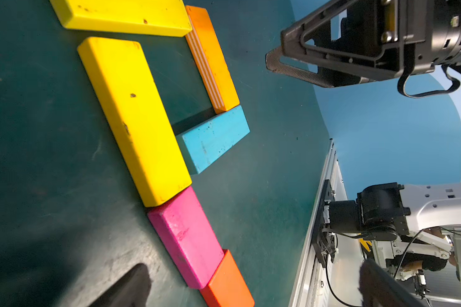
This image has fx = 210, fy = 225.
<question>You're looking through the wrist camera. How would you move to aim straight at the orange bar seen at x=202, y=40 in cm? Return JSON. Count right and down as positive.</question>
<answer>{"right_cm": -4.4, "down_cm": -7.8}</answer>
<question>Say whether the magenta block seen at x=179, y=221 is less than 4 cm from the pincer tips. Return JSON.</question>
<answer>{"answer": false}</answer>
<question>Along the gripper's forward direction, how far do the fingertips have left to the orange bar seen at x=202, y=40 in cm? Return JSON.</question>
<answer>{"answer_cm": 13.1}</answer>
